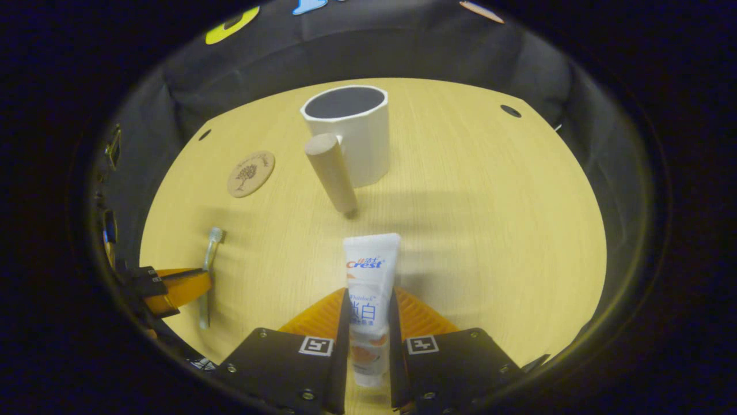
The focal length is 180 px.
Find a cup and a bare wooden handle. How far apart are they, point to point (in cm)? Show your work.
Cup: pixel (351, 136), depth ~ 13.5 cm
Bare wooden handle: pixel (331, 172), depth ~ 11.9 cm
Offset in the image plane ~ 4.0 cm
Depth offset = 13.5 - 11.9 = 1.6 cm
Straight-line distance = sqrt(offset in the image plane**2 + depth offset**2) = sqrt(4.0**2 + 1.6**2) = 4.3 cm
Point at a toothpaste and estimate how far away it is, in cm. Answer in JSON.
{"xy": [368, 276], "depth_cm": 12.2}
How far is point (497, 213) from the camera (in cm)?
17.4
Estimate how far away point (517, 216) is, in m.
0.169
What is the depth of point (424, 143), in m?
0.229
